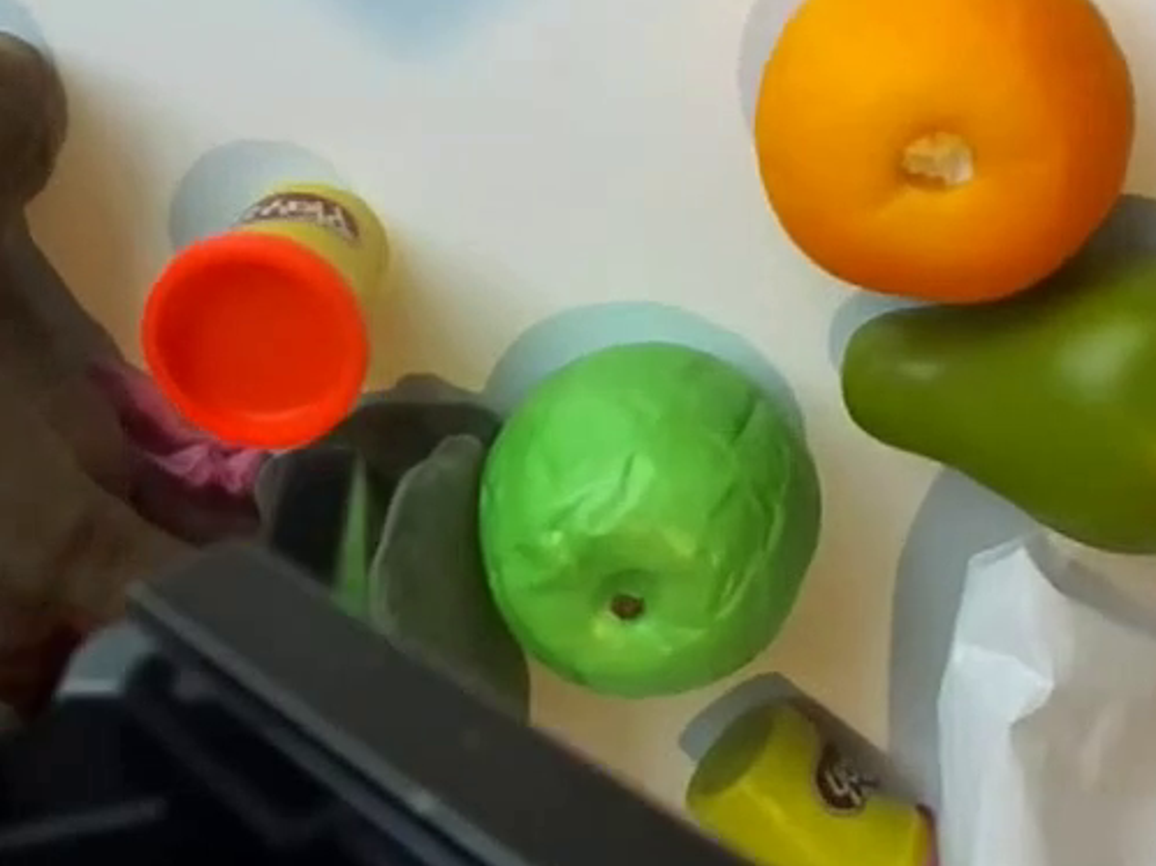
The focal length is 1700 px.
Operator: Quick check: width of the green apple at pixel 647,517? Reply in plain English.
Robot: Approximately 0.078m.
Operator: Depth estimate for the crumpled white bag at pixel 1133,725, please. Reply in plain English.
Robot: Looks like 0.390m.
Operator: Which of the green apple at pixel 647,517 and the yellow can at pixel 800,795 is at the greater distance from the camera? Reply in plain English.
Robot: The yellow can is further.
